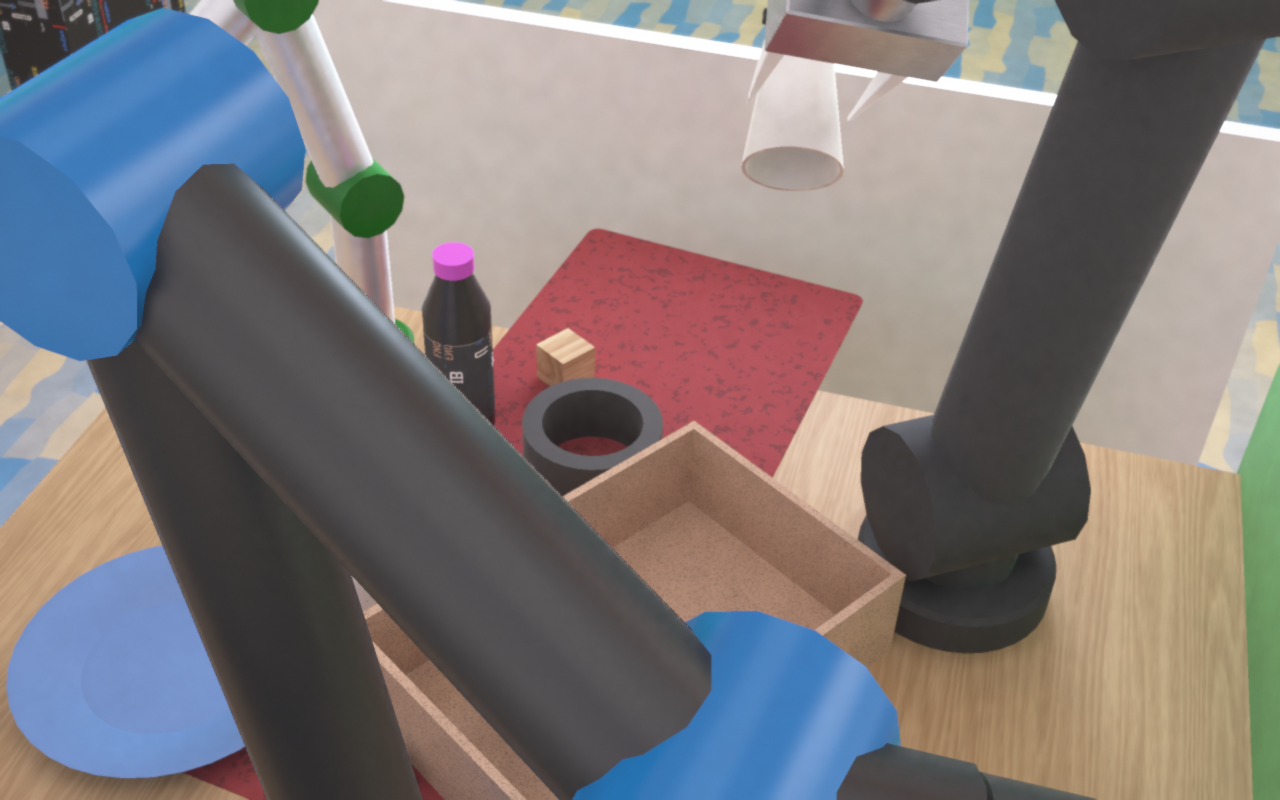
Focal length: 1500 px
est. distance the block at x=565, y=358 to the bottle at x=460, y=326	0.126 m
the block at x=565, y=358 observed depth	1.201 m
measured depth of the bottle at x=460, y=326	1.100 m
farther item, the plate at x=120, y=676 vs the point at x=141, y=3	the point at x=141, y=3
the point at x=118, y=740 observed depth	0.935 m
